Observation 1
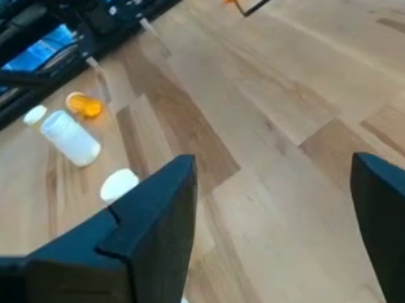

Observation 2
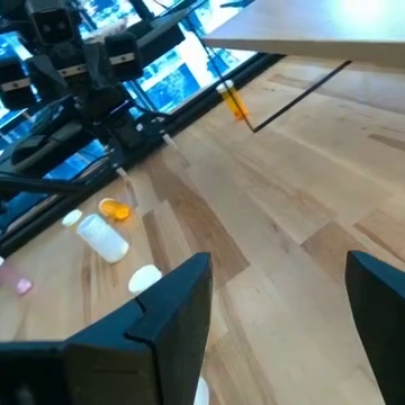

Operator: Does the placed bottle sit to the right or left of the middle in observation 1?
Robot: left
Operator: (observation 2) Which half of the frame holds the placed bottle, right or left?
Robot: left
